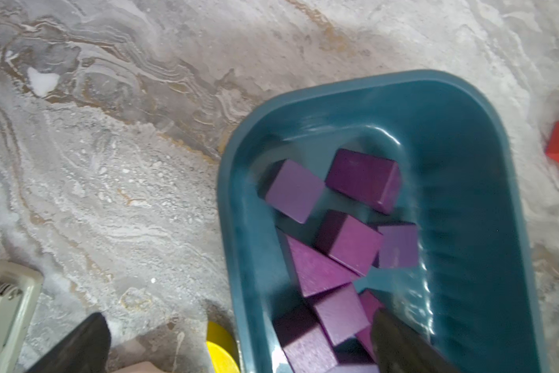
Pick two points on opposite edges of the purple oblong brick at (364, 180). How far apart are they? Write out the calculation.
Actual span ≈ 3.2 cm
Edge pixels: (356, 200), (375, 156)
Span in the image = √((375 - 356)² + (200 - 156)²) = 48 px
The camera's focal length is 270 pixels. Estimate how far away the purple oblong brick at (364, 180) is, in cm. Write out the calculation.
Distance = focal length · actual span / span in the image = 270 · 3.2 / 48 = 18.0 cm
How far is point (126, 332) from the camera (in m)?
0.188
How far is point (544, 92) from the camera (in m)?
0.220
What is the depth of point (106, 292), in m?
0.187
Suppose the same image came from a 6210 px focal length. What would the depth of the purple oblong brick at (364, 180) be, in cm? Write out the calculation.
Distance = focal length · actual span / span in the image = 6210 · 3.2 / 48 = 414.0 cm
